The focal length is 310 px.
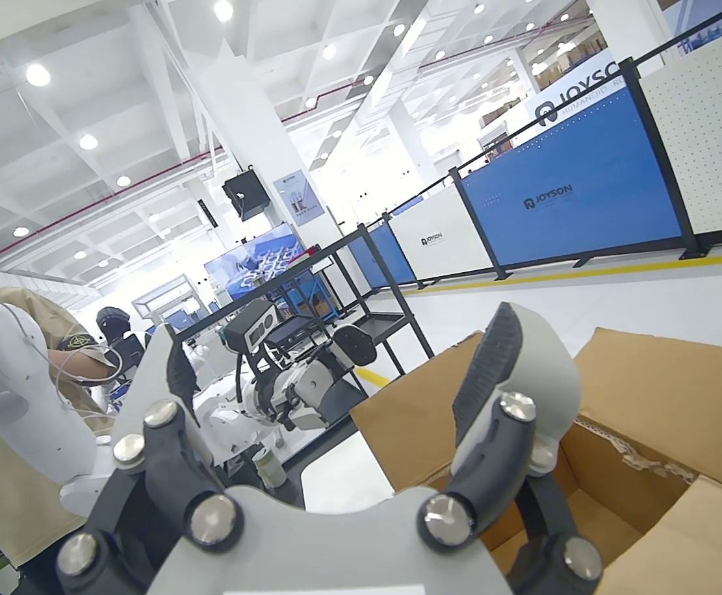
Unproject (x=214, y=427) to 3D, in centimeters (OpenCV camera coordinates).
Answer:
(-20.9, 18.9, 44.3)

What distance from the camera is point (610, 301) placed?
183.6 cm

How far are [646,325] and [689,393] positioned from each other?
162.5cm

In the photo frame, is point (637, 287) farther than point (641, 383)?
Yes

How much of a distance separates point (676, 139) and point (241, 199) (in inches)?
148.62

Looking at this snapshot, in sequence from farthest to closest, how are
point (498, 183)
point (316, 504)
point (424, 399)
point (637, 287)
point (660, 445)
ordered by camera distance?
1. point (498, 183)
2. point (637, 287)
3. point (316, 504)
4. point (424, 399)
5. point (660, 445)

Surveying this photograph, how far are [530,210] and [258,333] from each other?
2581 millimetres

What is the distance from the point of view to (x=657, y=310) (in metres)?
1.571

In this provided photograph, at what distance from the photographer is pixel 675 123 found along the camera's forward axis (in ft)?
5.009

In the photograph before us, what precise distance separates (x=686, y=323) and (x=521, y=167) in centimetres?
140.4

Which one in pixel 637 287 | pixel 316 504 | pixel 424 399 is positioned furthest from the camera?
pixel 637 287

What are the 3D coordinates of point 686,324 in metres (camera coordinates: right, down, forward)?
(1.463, 0.126, 1.398)

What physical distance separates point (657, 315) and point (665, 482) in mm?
1735

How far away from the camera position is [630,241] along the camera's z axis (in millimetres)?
2030

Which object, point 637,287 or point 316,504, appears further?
point 637,287

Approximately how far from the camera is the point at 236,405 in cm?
42.8

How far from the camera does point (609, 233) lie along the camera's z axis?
209.9 cm

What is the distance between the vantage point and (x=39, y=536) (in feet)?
1.922

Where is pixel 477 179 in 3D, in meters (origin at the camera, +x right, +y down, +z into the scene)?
(0.959, -0.953, 2.629)

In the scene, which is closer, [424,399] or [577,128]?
[424,399]

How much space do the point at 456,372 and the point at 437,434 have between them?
90mm

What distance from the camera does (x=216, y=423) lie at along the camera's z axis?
1.447 ft

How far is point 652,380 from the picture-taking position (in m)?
0.331
